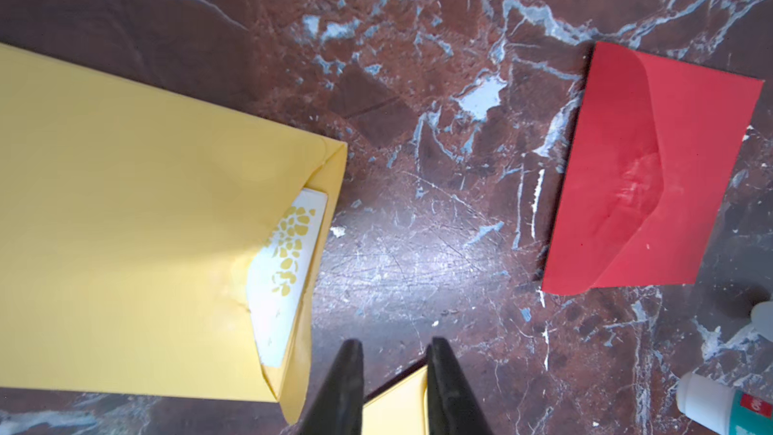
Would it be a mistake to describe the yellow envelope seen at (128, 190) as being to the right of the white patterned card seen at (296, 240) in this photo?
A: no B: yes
B
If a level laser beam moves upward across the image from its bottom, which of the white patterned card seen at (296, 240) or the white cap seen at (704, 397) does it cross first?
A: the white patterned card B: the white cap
B
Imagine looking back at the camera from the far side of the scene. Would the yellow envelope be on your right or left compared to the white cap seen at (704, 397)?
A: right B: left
A
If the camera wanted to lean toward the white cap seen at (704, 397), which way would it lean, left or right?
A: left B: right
B
